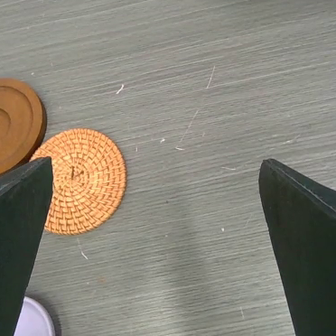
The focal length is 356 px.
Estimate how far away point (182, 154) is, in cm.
32.8
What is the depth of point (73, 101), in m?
0.365
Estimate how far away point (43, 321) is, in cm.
27.9
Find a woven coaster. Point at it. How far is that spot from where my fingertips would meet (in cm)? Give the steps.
Where the fingertips would meet: at (154, 165), depth ≈ 14.9 cm
Woven coaster: at (79, 178), depth ≈ 32.4 cm
Ahead = object depth − fingertip depth = 32.4 − 14.9 = 17.5 cm
Right of the fingertips ≈ -7.1 cm
Down from the fingertips ≈ 3.2 cm
Total distance = √(ahead² + right² + down²) = √(17.5² + (-7.1)² + 3.2²) = 19.2 cm
